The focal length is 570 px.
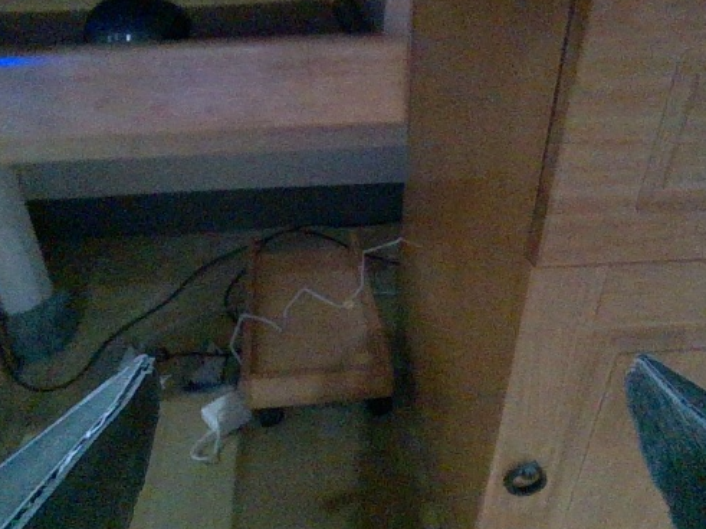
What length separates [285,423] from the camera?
1.002m

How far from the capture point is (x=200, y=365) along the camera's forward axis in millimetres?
1106

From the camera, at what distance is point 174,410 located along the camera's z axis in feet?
3.306

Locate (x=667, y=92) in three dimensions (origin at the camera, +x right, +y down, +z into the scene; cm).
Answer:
(18.1, -9.9, 32.8)

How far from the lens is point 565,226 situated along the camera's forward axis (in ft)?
1.269

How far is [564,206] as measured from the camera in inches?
14.86

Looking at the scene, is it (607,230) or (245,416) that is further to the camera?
(245,416)

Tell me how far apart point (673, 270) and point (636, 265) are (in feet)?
0.098

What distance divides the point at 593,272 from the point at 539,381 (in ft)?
0.359

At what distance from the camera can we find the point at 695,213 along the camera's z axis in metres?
0.386

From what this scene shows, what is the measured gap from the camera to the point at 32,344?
1122 mm

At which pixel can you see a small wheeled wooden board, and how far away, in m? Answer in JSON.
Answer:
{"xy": [314, 331], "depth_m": 1.078}

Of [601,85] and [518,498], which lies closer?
[601,85]

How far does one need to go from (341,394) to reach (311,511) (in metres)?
0.192

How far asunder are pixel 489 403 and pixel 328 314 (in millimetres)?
623

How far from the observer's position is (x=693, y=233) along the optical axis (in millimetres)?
396

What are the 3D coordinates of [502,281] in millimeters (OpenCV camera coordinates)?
(121, 13, 469)

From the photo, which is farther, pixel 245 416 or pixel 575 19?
pixel 245 416
